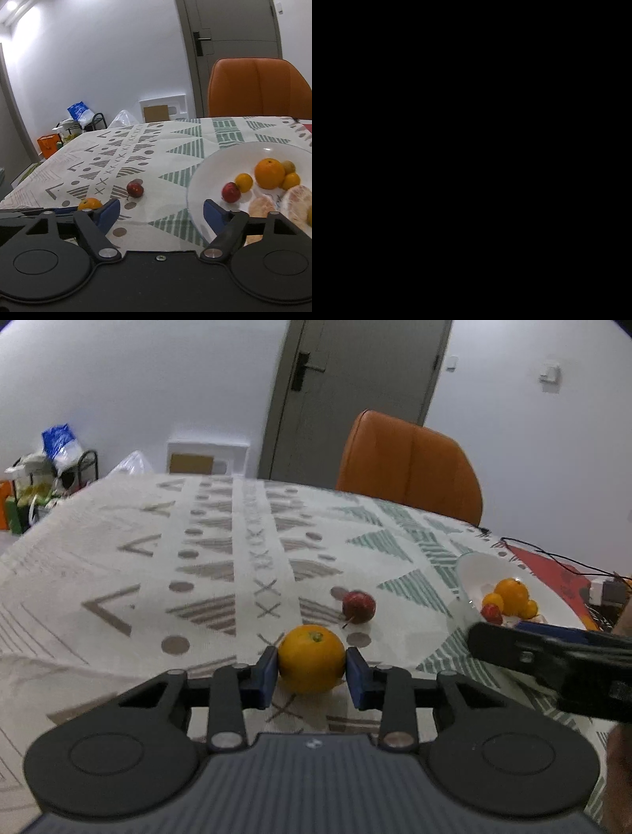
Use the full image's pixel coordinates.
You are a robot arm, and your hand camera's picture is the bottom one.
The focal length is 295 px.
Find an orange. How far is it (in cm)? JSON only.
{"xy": [311, 659], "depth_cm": 13.7}
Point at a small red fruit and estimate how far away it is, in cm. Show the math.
Pixel: (358, 607)
Edges: (342, 607), (375, 607)
Apparent size = 375 - 342 = 33 px
Physical size: about 2.5 cm
Distance from the camera = focal length * physical size / apparent size = 295 * 2.5 / 33 = 22.3 cm
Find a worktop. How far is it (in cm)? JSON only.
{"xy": [118, 565], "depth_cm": 20.4}
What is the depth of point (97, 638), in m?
0.147
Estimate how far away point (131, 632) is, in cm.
16.0
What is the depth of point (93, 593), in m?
0.171
